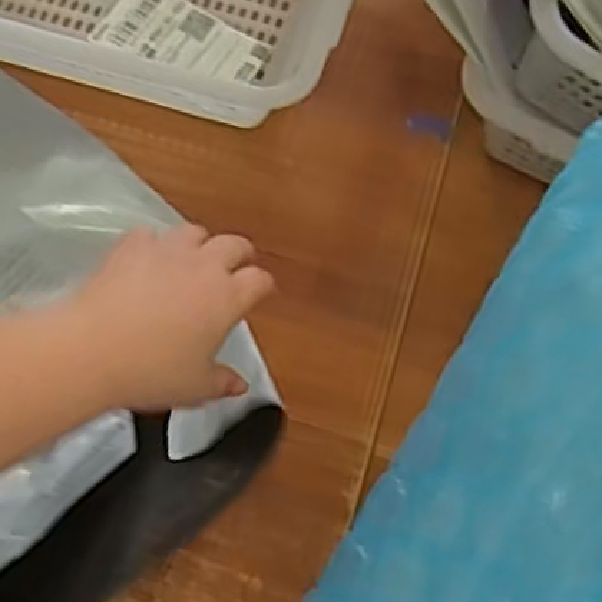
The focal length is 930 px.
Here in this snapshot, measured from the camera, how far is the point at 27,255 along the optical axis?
1.964 feet

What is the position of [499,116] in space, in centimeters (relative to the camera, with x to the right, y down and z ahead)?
(13.1, -12.4, 63.6)

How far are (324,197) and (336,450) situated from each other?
19.2cm

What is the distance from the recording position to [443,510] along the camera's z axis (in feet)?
1.39

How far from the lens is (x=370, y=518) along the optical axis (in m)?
0.46

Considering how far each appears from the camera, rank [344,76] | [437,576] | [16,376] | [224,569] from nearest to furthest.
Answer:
[16,376]
[437,576]
[224,569]
[344,76]

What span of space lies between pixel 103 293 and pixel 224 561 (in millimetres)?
257

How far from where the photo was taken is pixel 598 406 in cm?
38.2

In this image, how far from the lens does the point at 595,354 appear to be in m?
0.39

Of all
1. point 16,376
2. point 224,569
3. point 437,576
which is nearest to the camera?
point 16,376

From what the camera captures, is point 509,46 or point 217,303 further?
point 509,46

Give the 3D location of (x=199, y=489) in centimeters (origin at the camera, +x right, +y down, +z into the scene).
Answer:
(-5.9, 10.7, 53.5)

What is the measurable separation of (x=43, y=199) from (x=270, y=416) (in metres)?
0.21

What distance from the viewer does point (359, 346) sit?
0.66 meters

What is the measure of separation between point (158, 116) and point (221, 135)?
0.05 metres

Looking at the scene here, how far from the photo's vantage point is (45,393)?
377 mm

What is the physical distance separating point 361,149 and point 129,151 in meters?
0.18

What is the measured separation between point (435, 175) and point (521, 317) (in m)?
0.30

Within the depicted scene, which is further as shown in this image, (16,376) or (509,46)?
(509,46)

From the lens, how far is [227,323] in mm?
452

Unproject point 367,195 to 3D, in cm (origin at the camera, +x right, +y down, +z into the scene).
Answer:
(4.8, -8.0, 70.3)

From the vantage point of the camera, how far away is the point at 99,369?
15.41 inches
